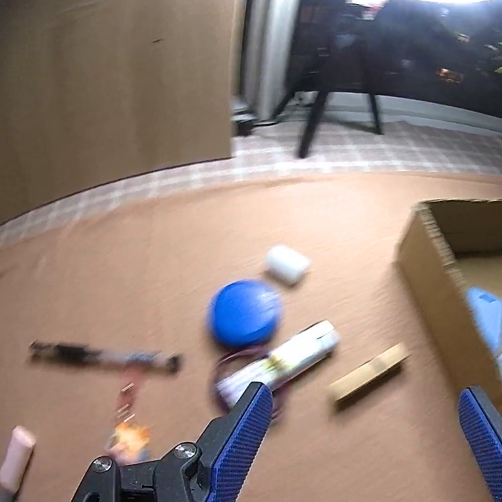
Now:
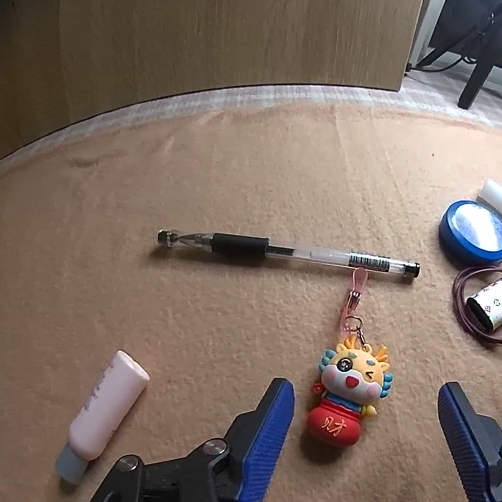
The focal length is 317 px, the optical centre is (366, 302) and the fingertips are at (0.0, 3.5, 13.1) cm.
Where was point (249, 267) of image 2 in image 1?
[81, 366]
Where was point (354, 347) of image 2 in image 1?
[123, 428]
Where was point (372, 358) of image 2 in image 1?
[130, 437]
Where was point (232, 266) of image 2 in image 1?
[73, 365]
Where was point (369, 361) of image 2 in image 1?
[127, 439]
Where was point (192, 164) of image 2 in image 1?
[55, 278]
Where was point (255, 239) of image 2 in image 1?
[78, 348]
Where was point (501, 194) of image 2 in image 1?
[287, 261]
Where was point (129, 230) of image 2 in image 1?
[20, 338]
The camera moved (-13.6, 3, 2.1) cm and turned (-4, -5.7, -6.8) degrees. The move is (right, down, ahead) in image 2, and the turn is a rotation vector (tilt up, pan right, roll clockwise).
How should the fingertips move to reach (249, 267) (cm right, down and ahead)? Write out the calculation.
In image 1: (81, 366)
Lens distortion: too large to triangulate
Estimated depth: about 15.8 cm
Right of the camera: about -6.1 cm
Down from the camera: about -1.9 cm
Offset = (right, down, depth) - fingertips = (-6.1, -1.9, 15.8) - (0.0, 3.5, 13.1) = (-6.1, -5.4, 2.7) cm
Between the fingers? no
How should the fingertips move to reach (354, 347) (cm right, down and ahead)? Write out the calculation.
In image 1: (123, 428)
Lens distortion: too large to triangulate
Estimated depth: about 13.9 cm
Right of the camera = (x - centre x) * depth / focal length = (354 - 366) * 13.9 / 317 = -0.5 cm
Down from the camera = (y - centre y) * depth / focal length = (347 - 302) * 13.9 / 317 = 2.0 cm
Offset = (right, down, depth) - fingertips = (-0.5, 2.0, 13.9) - (0.0, 3.5, 13.1) = (-0.5, -1.5, 0.8) cm
Between the fingers? maybe
